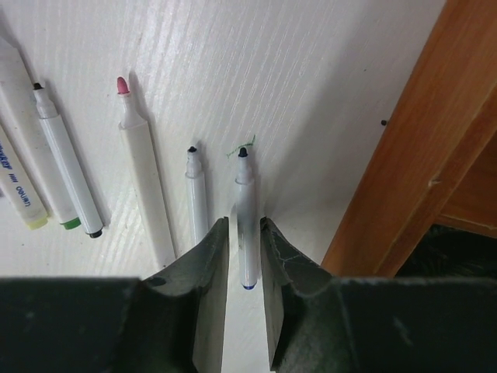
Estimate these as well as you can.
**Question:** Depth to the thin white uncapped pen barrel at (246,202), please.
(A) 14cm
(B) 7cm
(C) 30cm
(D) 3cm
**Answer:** (A)

